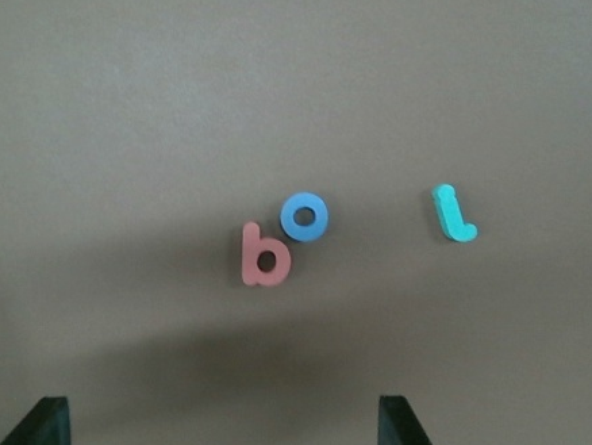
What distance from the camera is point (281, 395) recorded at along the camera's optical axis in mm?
287

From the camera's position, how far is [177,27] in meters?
0.257

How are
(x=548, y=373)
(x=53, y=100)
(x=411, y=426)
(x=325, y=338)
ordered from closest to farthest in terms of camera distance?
(x=411, y=426), (x=53, y=100), (x=325, y=338), (x=548, y=373)

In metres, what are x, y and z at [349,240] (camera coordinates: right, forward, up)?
(0.028, 0.283, -0.009)

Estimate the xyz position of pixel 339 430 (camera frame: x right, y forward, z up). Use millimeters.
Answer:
(24, 294, -115)

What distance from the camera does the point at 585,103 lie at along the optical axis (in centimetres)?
29.7

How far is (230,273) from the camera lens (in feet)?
0.903

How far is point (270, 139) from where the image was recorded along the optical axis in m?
0.271

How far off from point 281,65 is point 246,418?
188mm

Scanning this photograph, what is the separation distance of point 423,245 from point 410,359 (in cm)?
6.3

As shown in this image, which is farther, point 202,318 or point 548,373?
point 548,373

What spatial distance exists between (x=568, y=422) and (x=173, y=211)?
25.6cm

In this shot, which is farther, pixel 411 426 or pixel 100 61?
pixel 100 61

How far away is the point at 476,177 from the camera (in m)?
0.291

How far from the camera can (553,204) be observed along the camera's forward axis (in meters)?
0.300

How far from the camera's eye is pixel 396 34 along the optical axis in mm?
275

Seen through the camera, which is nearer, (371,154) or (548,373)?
(371,154)

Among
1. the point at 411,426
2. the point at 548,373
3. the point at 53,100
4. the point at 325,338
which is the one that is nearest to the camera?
the point at 411,426

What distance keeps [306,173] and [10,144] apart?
15.1 centimetres

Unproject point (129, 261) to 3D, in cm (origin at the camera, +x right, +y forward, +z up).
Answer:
(-8.6, 26.6, -2.0)

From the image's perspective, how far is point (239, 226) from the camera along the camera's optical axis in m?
0.273

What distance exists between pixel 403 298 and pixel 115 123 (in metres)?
0.178

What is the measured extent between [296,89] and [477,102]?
99 millimetres
